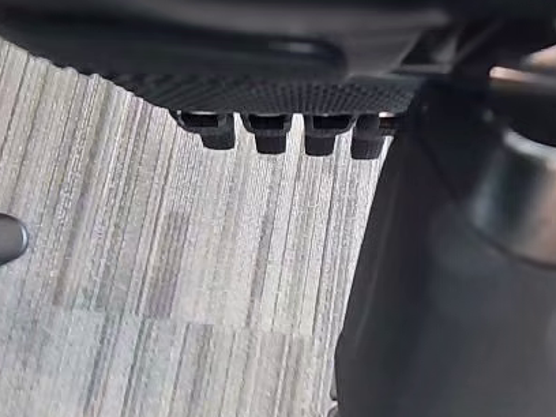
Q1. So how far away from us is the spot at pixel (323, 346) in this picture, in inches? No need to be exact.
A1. about 24 in

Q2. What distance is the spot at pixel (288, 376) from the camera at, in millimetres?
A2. about 583 mm

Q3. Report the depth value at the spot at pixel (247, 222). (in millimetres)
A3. about 590 mm

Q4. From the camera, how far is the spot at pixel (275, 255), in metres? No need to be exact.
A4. about 0.59 m

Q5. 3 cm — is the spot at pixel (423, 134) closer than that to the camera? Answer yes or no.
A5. no

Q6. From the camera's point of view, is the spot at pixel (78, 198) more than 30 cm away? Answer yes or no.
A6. yes

